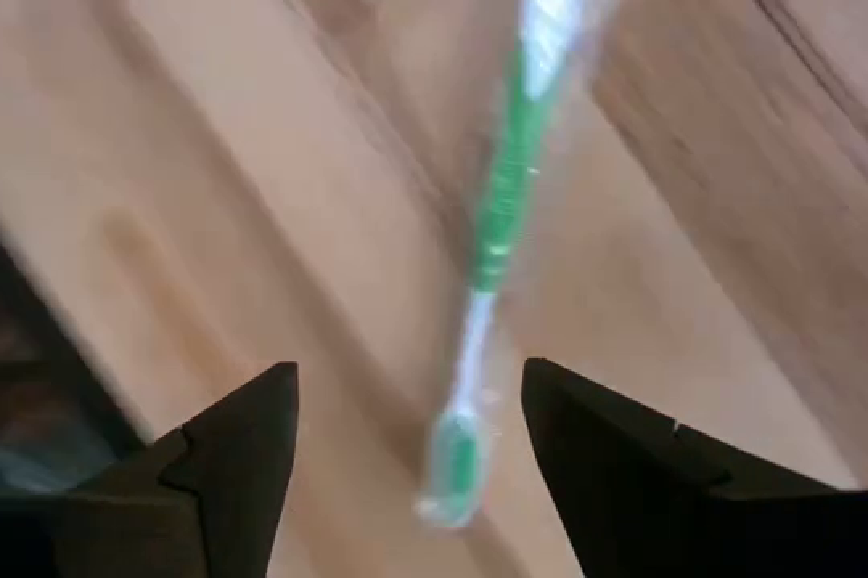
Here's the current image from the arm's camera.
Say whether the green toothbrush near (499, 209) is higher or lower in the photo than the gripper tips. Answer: higher
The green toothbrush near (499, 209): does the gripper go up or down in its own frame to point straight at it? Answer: up
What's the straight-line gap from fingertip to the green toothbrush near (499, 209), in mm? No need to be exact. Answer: 53
